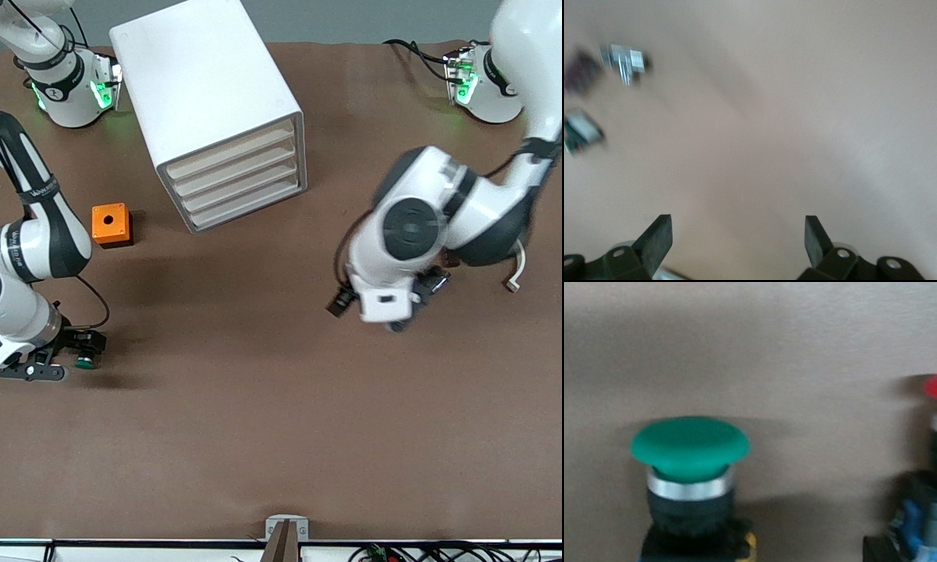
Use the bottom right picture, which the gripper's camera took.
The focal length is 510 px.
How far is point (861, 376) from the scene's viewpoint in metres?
0.183

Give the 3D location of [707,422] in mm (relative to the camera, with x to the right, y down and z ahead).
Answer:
(-15, 0, 181)

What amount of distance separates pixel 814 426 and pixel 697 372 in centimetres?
4.7

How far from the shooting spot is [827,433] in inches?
7.41

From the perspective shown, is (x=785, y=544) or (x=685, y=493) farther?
(x=785, y=544)

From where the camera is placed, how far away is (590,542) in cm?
19.9

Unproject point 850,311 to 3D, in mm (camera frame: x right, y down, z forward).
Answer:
(35, -39, 177)

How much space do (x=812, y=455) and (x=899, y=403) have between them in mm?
37

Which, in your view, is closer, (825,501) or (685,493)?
(685,493)

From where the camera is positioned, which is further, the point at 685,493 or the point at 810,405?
the point at 810,405

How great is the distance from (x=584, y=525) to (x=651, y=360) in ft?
0.224

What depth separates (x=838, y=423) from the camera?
0.615 ft

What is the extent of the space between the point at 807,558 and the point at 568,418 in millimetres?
103

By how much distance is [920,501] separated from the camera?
17.5cm

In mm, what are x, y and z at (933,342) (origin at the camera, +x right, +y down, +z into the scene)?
(65, -29, 180)

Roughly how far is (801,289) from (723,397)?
47 mm

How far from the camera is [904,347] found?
0.181 metres

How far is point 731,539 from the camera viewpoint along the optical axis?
0.177 m

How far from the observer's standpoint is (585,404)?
0.608ft

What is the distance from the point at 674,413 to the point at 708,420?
0.044ft

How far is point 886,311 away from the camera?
0.177m
